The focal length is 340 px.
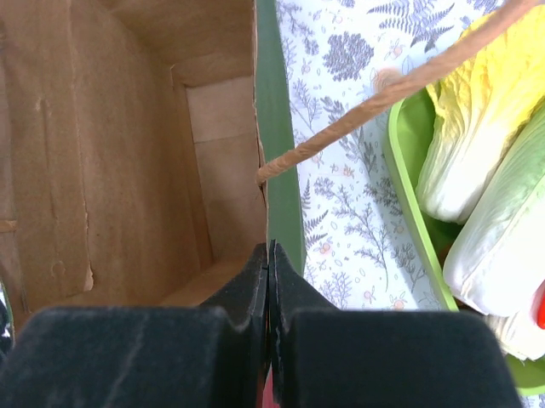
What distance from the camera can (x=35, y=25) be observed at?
0.588 feet

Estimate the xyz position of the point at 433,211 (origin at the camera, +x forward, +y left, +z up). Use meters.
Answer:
(0.349, -0.169, -0.004)

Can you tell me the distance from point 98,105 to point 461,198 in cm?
32.7

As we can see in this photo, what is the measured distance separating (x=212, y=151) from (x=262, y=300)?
0.298m

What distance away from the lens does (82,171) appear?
194 mm

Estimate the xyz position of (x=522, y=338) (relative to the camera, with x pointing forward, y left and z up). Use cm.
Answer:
(30.3, -22.8, -12.0)

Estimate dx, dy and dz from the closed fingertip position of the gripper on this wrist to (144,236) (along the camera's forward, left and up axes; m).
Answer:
(0.101, 0.095, -0.003)

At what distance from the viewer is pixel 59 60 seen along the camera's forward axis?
18.7 centimetres

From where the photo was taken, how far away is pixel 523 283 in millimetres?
272

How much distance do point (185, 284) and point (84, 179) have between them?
5.43 inches

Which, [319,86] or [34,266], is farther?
[319,86]

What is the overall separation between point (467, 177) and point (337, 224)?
0.147 meters

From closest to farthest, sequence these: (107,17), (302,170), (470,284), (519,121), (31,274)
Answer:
1. (31,274)
2. (107,17)
3. (470,284)
4. (519,121)
5. (302,170)

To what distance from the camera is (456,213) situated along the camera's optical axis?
33.9 centimetres

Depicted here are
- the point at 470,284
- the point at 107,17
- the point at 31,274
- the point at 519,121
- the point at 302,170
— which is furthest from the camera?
the point at 302,170

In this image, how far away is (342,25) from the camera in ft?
1.308

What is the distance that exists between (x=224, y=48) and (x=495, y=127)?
26.0 cm

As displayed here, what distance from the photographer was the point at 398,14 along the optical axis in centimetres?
40.3

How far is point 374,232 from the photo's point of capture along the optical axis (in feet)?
1.334

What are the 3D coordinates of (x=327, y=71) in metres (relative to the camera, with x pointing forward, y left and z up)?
(0.399, -0.065, 0.163)

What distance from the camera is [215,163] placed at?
366mm

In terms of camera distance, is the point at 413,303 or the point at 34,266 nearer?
the point at 34,266

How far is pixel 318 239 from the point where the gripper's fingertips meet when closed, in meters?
0.260

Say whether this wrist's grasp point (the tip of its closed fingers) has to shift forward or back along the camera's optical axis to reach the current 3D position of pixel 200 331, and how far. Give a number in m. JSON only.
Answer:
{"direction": "back", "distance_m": 0.116}

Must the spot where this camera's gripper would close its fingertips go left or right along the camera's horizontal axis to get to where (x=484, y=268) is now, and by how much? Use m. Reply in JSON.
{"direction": "right", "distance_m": 0.182}

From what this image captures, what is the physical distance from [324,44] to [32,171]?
34.2 cm

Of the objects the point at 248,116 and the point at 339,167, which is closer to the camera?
the point at 248,116
